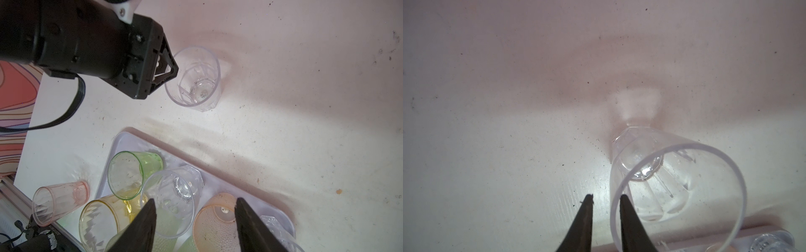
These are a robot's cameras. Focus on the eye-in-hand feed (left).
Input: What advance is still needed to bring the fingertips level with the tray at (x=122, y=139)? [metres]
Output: About 0.225m, forward only.
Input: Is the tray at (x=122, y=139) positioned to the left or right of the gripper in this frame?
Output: It's left for the tray at (x=122, y=139).
